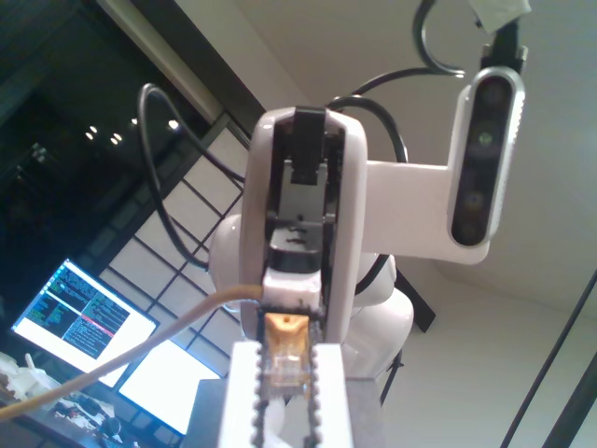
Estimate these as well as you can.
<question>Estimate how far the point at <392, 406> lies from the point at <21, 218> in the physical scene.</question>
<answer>1.89 m</answer>
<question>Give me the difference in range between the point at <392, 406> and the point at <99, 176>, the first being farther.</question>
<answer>0.58 m</answer>
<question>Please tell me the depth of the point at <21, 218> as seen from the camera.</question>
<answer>2.18 m</answer>
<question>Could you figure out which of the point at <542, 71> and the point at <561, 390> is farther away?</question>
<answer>The point at <561, 390></answer>
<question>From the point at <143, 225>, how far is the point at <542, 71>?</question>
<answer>1.40 m</answer>
